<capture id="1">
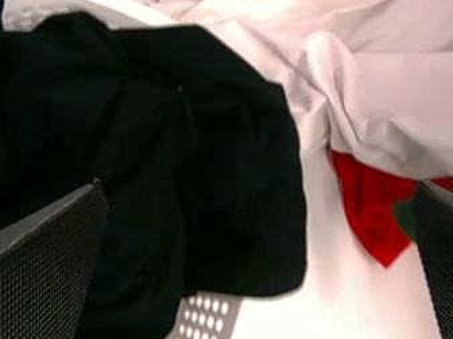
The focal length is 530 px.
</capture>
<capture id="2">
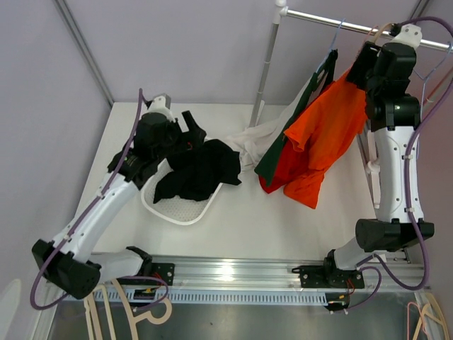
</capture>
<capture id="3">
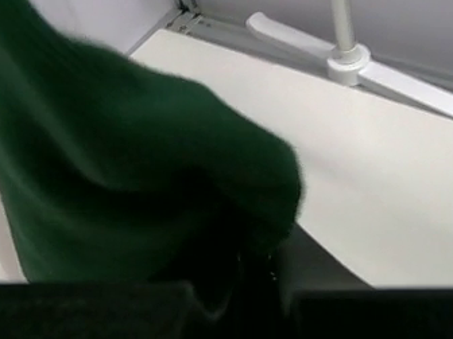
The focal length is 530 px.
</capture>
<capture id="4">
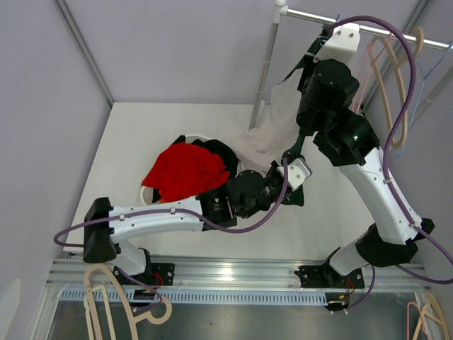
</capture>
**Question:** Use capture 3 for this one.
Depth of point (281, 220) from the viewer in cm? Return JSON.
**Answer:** {"result_cm": 10.6}

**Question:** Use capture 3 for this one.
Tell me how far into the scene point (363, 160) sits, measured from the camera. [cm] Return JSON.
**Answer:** {"result_cm": 56.9}

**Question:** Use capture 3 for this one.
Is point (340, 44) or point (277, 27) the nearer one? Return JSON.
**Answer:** {"result": "point (340, 44)"}

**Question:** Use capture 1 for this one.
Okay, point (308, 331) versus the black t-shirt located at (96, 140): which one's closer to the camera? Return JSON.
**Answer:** {"result": "black t-shirt located at (96, 140)"}

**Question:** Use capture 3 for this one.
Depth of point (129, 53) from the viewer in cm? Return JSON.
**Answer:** {"result_cm": 84.3}

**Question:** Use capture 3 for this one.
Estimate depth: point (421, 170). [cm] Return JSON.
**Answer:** {"result_cm": 54.1}

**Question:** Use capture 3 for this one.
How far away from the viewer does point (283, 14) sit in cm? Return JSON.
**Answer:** {"result_cm": 77.6}

